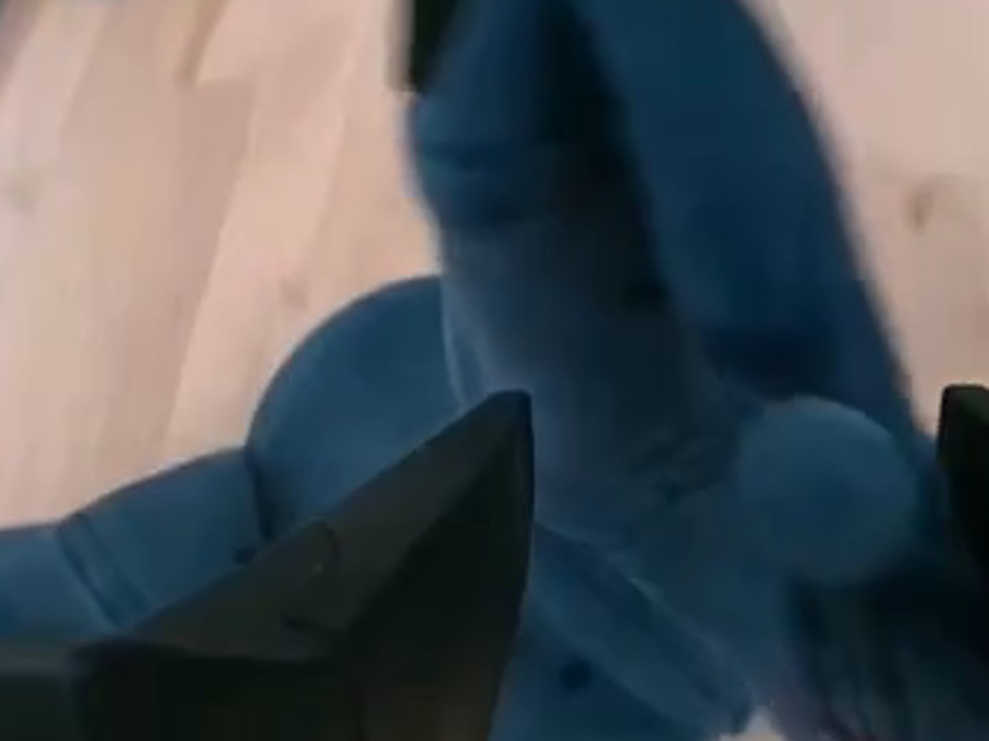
alignment offset from the tool axis to the hanging hat at x=630, y=276 = 1.1 cm to the left; 1.4 cm up.
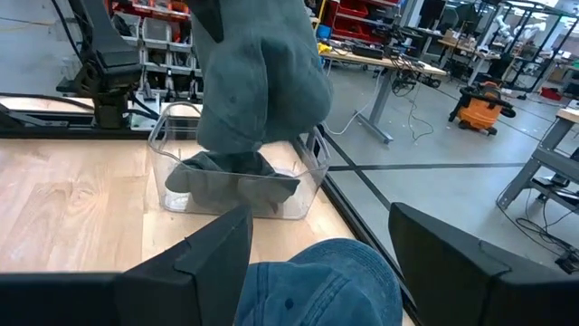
alignment offset from the tool axis to the grey-green hat at x=258, y=82 = 4.8 cm to the left; 2.7 cm up.
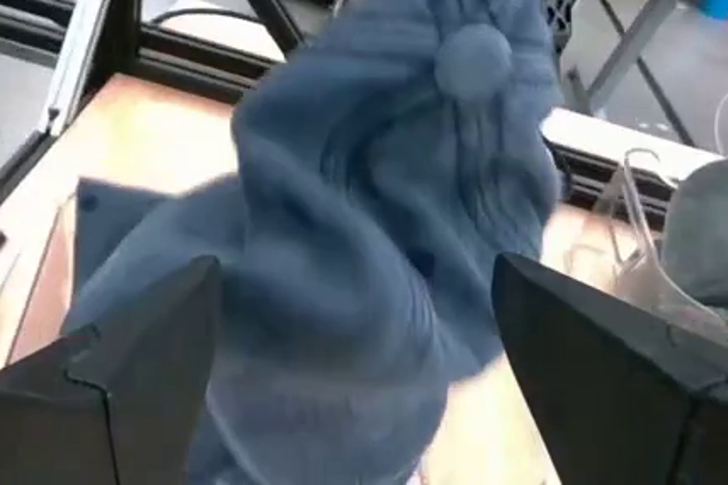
alignment offset from the tool axis to the pompom at x=477, y=51 = 2.6 cm to the right; 4.1 cm up.
